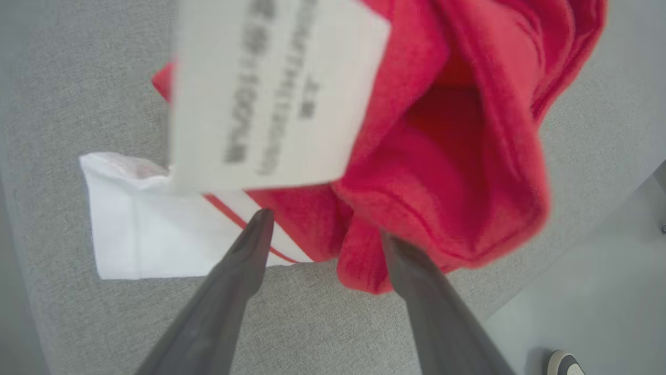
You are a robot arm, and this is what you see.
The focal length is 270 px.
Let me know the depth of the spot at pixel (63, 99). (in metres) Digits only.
0.151
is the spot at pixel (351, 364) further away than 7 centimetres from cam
Yes
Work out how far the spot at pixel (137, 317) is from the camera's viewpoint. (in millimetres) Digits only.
127
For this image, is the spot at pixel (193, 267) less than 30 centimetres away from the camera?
Yes
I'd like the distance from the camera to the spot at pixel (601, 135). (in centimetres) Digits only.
21.5
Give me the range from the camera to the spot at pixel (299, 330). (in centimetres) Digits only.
13.9
